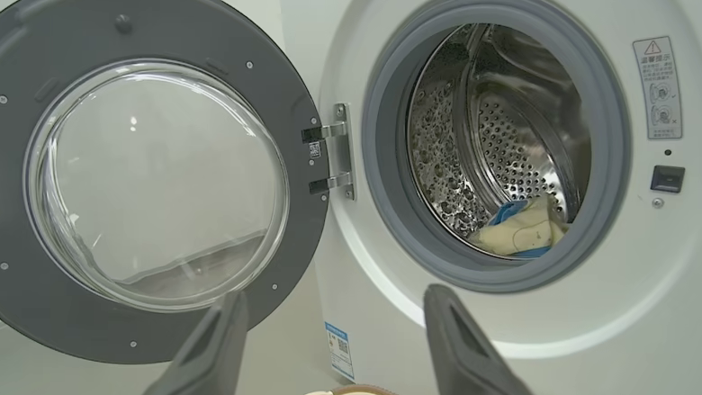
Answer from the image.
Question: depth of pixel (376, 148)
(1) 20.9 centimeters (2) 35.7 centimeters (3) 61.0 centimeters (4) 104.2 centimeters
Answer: 3

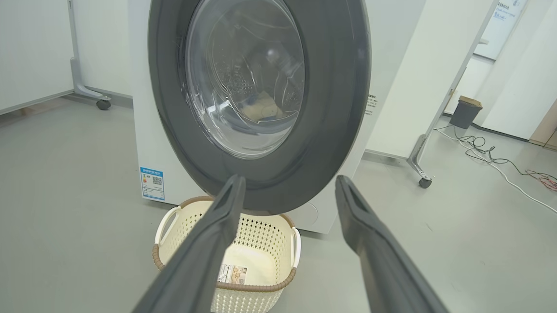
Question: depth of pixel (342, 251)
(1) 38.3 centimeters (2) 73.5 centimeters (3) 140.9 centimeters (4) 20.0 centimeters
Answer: 2

